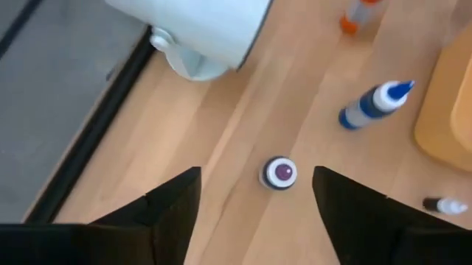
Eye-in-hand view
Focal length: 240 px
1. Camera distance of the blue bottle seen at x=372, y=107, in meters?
It's about 0.256 meters away.
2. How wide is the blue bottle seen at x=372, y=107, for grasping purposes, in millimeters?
About 32 millimeters.
